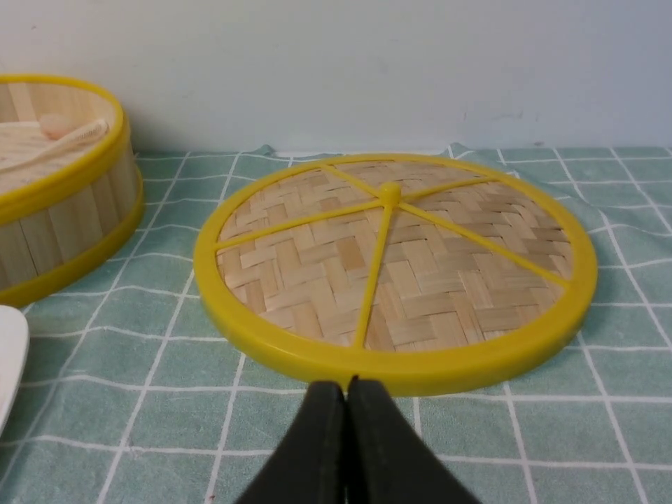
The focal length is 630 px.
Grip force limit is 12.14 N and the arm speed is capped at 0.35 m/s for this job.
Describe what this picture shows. A round woven lid with a yellow rim lies on a green checked cloth, with a yellow-trimmed steamer basket to its left, part of a white object at the left edge and dark gripper fingers at the bottom.
Can you tell me which is farther away, the woven lid at column 395, row 281 or pixel column 311, row 158? Pixel column 311, row 158, I'd say.
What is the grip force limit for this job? The grip force limit is 12.14 N.
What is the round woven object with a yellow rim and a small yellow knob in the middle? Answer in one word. Lid
Could you tell me how far apart the woven lid at column 395, row 281 and pixel column 311, row 158 really are (centimeters)? I get 24.1 cm.
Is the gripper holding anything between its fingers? No, it's empty.
